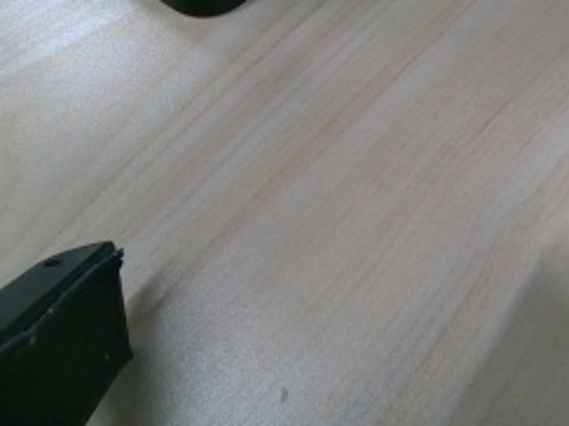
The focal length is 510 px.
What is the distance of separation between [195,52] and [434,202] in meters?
0.072

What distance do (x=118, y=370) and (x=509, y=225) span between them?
83mm

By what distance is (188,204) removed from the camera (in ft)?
0.371

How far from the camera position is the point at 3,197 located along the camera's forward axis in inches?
4.59

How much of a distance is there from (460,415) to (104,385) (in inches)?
2.44

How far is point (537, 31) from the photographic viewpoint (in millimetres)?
132

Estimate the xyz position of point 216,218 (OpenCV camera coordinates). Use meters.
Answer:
(-0.014, 0.001, 0.111)

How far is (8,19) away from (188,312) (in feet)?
0.327

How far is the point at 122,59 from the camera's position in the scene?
134mm

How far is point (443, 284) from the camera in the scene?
10.1cm

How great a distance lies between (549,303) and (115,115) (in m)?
0.106

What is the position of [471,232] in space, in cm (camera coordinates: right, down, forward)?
(4.0, 0.4, 10.6)

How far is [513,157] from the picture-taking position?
11.4cm

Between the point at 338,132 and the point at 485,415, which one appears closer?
the point at 485,415

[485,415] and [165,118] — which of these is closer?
[485,415]

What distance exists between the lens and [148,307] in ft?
0.336

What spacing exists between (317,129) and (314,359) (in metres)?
0.054

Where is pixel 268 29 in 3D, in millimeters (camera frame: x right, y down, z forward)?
(-4, -49, 137)

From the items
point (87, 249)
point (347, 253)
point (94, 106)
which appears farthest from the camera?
point (94, 106)

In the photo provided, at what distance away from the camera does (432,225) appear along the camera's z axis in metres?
0.107

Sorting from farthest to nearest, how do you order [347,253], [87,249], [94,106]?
[94,106] → [347,253] → [87,249]

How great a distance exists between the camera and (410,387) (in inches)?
3.62

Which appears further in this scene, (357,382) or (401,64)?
(401,64)
